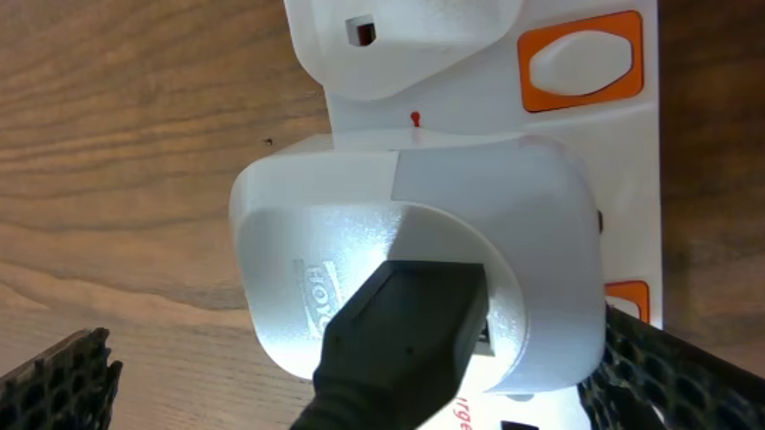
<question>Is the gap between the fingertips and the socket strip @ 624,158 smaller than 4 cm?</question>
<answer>no</answer>
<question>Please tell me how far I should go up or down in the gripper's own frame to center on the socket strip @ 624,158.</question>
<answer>Move 1.5 in up.</answer>
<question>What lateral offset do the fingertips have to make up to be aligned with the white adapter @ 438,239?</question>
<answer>Close to 0.7 in right.</answer>
